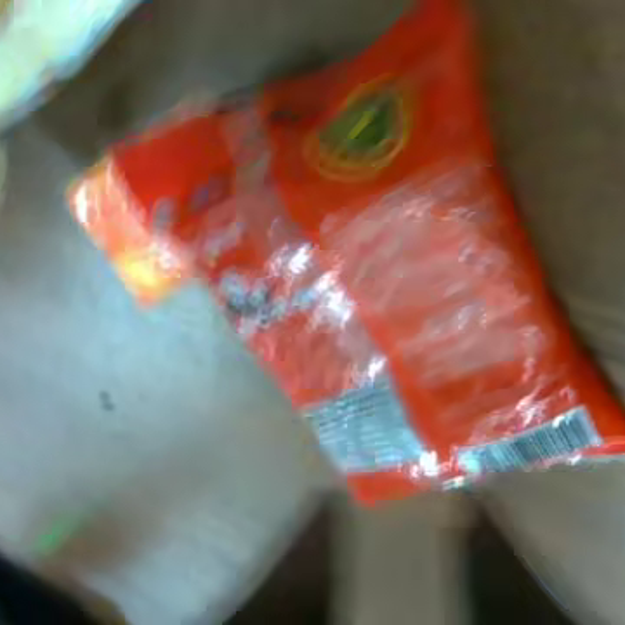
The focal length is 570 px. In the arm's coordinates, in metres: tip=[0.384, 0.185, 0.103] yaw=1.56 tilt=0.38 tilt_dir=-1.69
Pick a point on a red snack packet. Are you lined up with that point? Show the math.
Red snack packet: at (316, 198)
Spot straight below the gripper: (502, 329)
Offset right in the image ≈ -0.054 m
Offset up in the image ≈ 0.036 m
Image right, in the arm's axes = (cos(yaw), sin(yaw)) = (cos(1.56), sin(1.56)) = (0.011, 1.000)
Image up, in the arm's axes = (-sin(yaw), cos(yaw)) = (-1.000, 0.011)
Move = offset right × image right + offset up × image up = -0.054 × (0.011, 1.000) + 0.036 × (-1.000, 0.011) = (-0.037, -0.054) m
Goal = tip + move = (0.384, 0.185) + (-0.037, -0.054) = (0.347, 0.131) m
Distance to move = √((-0.037)² + (-0.054)²) = 0.065 m
Lined up (within 0.02 m)? 0.065 ≥ 0.02, so no
